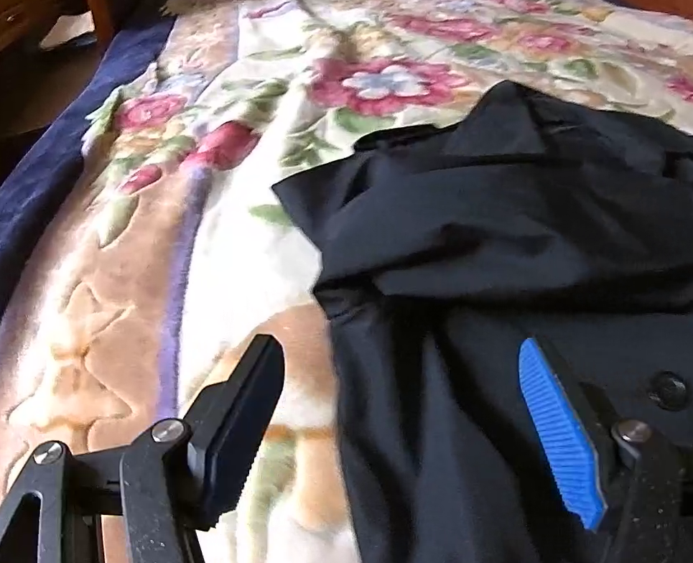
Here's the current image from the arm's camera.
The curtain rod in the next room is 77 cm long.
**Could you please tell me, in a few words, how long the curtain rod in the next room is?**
77 cm long

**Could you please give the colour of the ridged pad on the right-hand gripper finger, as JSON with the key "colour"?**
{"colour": "blue"}

**What is the distance between the camera and the black coat at (592, 328), in centimetres? Don't use digits.**
twenty-two centimetres

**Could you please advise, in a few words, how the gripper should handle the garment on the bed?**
Pinch a fabric edge and lift gently.

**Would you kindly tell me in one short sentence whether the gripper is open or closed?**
The gripper is open.

